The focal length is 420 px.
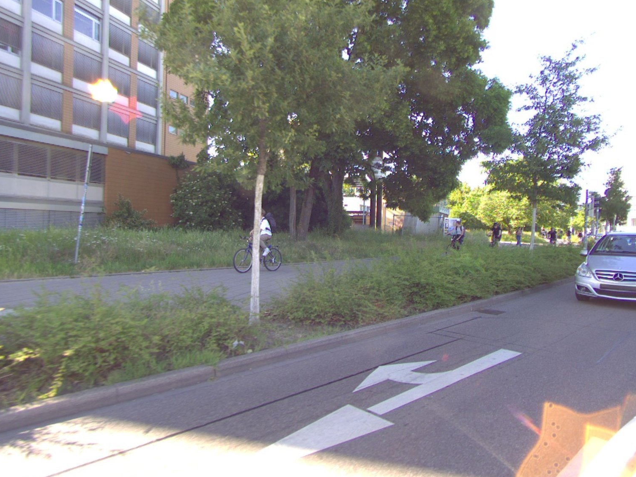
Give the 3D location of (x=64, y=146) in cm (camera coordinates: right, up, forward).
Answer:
(-1181, 410, 1873)

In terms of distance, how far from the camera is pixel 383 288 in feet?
23.8

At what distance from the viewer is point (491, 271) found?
9837 millimetres

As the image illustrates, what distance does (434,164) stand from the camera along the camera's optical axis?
18.6 m

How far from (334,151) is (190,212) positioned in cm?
1241

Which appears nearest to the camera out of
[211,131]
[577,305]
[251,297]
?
[211,131]

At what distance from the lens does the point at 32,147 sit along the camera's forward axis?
1732cm

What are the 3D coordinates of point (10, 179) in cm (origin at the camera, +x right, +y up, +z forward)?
(-1286, 239, 1663)

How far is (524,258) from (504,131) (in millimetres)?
4994

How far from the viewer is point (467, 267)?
9.21 metres

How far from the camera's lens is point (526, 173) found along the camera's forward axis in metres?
14.8

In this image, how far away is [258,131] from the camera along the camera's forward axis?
5300mm

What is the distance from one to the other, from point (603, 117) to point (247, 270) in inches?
427

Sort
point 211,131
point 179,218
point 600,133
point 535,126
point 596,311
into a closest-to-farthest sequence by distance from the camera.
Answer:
point 211,131 → point 596,311 → point 535,126 → point 600,133 → point 179,218

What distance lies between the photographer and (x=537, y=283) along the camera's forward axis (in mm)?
11380

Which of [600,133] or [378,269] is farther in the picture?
[600,133]

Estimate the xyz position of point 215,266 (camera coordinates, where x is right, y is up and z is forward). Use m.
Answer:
(-2.94, -0.78, 11.87)

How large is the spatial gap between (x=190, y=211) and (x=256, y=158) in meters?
19.6

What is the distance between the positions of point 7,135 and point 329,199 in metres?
16.2

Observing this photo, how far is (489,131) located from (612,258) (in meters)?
6.77

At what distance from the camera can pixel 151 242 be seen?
12.2 meters

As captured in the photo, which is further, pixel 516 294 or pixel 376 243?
pixel 376 243

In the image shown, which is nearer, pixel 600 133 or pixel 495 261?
pixel 495 261
